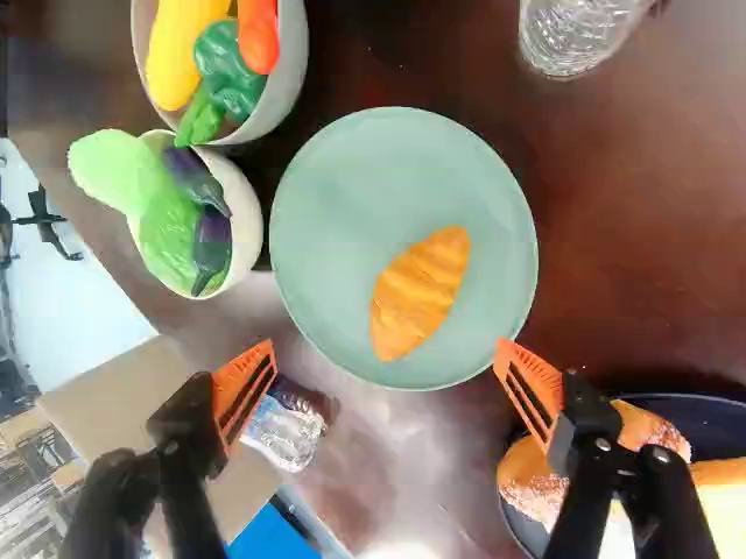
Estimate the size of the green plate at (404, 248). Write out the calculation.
Real span ≈ 25.2 cm
Edge pixels: (404, 107), (404, 389)
Span in pixels = 389 − 107 = 282 px
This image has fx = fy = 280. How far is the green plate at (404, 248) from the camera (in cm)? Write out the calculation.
Distance = focal length × real span / span in pixels = 280 × 25.2 / 282 = 25.0 cm
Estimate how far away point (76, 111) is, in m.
0.38
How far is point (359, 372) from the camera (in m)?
0.30
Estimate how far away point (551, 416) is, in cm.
12.2
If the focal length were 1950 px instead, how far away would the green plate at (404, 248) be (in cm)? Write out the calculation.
Distance = focal length × real span / span in pixels = 1950 × 25.2 / 282 = 174.3 cm
